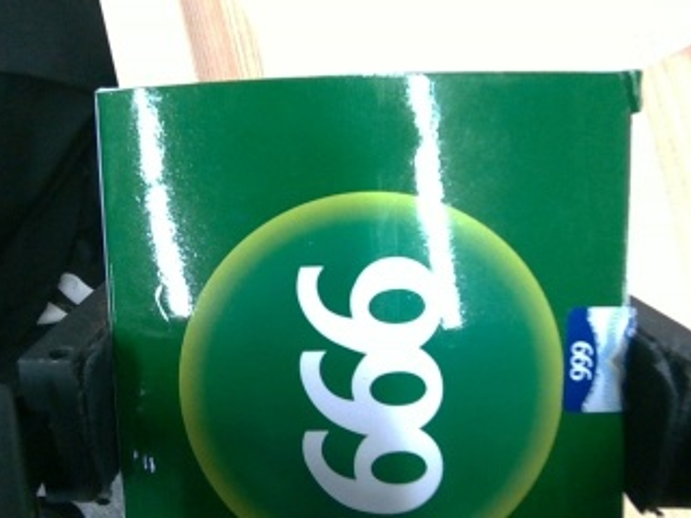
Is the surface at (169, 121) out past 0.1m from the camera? No.
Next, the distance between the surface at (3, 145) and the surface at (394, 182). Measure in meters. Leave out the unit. 0.239
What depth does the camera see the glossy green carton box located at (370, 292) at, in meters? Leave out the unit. 0.069
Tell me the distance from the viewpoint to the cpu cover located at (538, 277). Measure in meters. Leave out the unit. No cpu cover in view.
